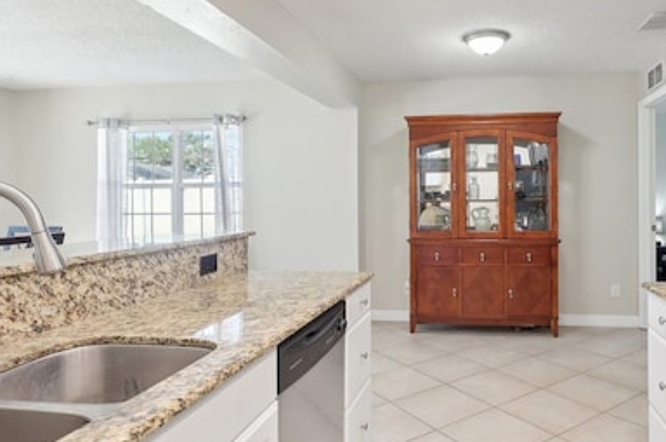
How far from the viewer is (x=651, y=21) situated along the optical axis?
2.79 meters

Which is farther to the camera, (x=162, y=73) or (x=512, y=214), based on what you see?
(x=162, y=73)

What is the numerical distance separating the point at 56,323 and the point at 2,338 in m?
0.16

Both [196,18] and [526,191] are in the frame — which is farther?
[526,191]

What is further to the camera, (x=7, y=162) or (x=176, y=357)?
(x=7, y=162)

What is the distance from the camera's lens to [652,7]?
260 centimetres

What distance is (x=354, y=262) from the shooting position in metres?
4.72

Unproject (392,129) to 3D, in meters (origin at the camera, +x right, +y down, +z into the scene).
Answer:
(0.60, -0.89, 4.78)

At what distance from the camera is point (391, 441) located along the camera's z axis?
2515 mm

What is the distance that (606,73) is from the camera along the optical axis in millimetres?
4105

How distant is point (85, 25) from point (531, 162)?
11.5ft

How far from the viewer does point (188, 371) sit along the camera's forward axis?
1.12 metres

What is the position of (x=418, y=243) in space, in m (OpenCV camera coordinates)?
(0.77, 0.19, 4.33)

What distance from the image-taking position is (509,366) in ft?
11.2

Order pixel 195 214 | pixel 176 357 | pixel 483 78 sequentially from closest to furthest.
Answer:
pixel 176 357 < pixel 483 78 < pixel 195 214

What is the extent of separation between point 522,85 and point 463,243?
159 cm

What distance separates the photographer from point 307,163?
16.3ft

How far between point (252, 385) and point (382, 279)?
3.68m

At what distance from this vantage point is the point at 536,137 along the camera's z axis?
403 cm

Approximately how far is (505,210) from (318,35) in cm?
208

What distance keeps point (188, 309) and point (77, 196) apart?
456 centimetres

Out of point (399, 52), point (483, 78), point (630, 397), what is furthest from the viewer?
point (483, 78)

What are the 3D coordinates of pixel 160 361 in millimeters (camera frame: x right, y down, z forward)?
(-429, 359, 1419)
